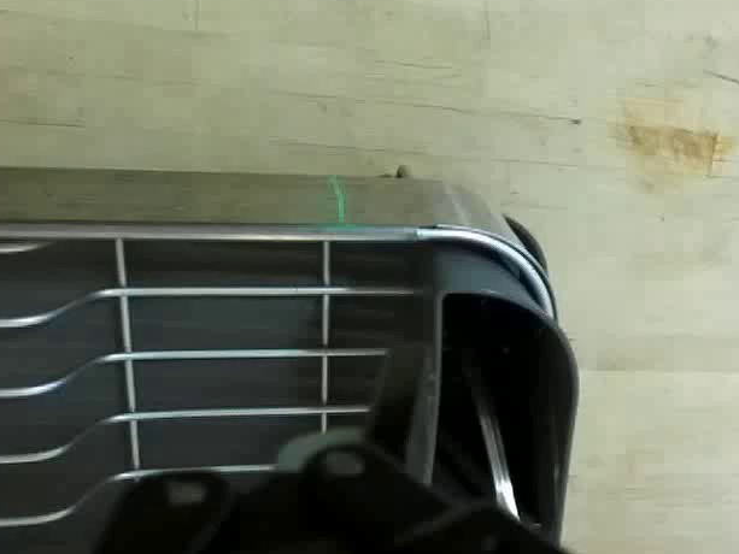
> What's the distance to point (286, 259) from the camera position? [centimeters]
approximately 35.8cm
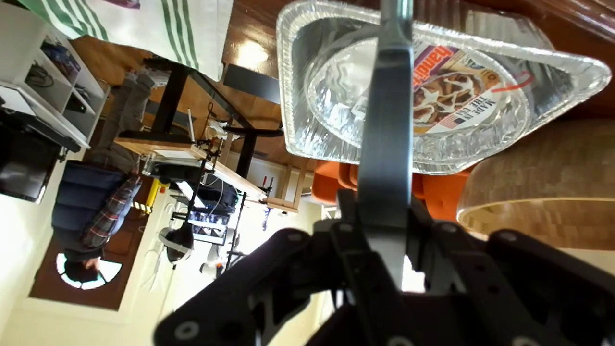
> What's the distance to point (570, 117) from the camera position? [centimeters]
approximately 41.5cm
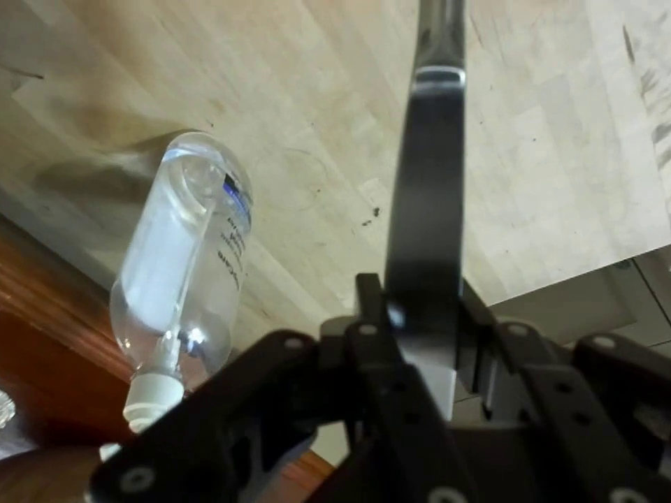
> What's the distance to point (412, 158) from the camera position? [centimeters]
approximately 13.4cm
